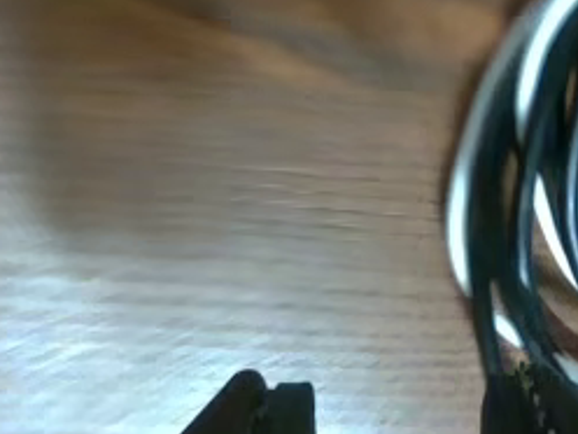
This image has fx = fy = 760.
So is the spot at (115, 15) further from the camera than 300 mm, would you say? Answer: Nope
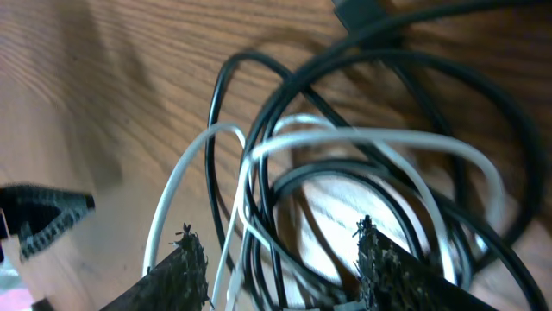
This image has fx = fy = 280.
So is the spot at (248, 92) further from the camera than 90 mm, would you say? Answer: Yep
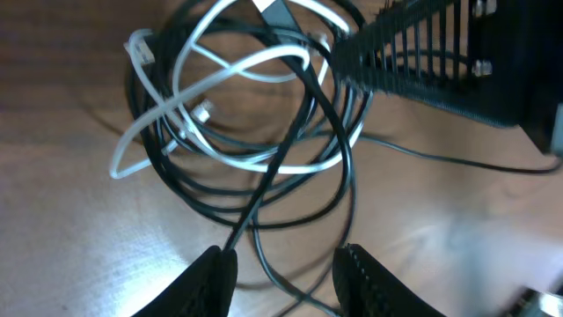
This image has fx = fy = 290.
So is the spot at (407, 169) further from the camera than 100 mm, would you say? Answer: Yep
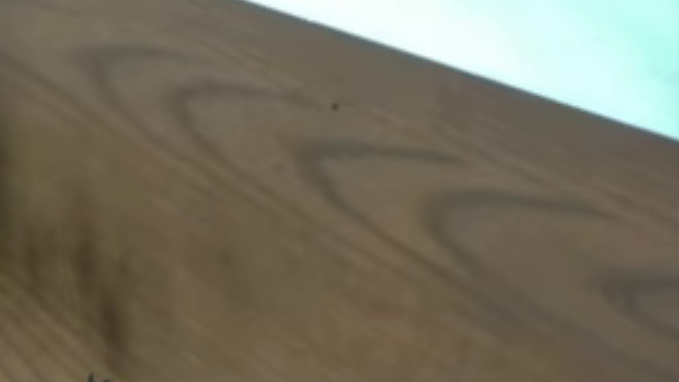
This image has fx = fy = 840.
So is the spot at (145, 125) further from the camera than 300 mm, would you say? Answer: Yep
